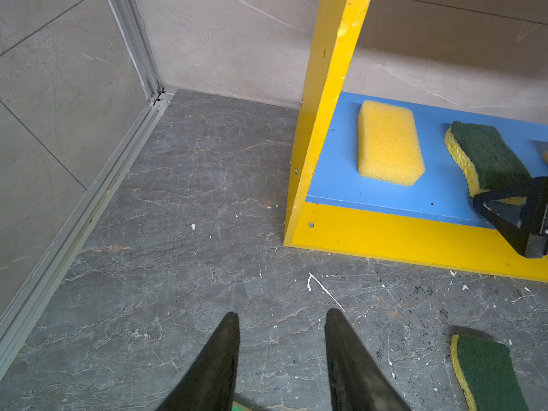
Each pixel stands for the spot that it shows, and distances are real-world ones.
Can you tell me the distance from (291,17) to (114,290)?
530 mm

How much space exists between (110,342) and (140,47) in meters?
0.525

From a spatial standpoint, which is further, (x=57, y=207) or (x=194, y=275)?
(x=57, y=207)

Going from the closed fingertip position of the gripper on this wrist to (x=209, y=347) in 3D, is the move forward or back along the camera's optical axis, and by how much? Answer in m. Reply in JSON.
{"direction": "back", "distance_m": 0.021}

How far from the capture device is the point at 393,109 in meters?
0.305

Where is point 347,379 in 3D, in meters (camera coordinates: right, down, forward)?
(0.022, 0.047, 0.068)

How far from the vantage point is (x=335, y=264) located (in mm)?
370

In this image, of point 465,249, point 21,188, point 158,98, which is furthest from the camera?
point 158,98

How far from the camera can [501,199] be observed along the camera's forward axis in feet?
0.787

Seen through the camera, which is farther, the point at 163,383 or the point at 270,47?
the point at 270,47

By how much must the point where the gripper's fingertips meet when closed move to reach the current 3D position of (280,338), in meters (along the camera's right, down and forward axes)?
(0.006, 0.119, 0.221)

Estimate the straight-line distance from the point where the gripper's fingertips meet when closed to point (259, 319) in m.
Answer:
0.252

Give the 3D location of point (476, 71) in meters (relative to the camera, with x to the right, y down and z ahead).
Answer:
(0.427, -0.263, 0.454)

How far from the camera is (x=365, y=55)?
0.462 m

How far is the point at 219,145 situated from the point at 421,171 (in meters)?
0.369

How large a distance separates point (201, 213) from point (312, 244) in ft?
0.635

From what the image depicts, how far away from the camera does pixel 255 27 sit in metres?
0.457

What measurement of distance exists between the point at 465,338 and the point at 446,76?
47.2cm

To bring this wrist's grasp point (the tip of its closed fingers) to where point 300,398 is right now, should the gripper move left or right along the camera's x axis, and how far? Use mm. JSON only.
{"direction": "right", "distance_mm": 29}

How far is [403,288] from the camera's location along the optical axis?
14.11 inches

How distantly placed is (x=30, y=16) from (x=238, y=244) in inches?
16.17

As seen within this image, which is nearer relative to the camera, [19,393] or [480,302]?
[19,393]

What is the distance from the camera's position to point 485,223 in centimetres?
26.1

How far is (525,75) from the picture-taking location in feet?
1.462

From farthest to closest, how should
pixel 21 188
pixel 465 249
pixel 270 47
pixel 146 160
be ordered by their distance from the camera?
pixel 270 47
pixel 146 160
pixel 465 249
pixel 21 188

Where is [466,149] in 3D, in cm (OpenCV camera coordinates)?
(24.9, -6.8, 28.3)

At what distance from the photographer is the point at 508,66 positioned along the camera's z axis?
1.435ft
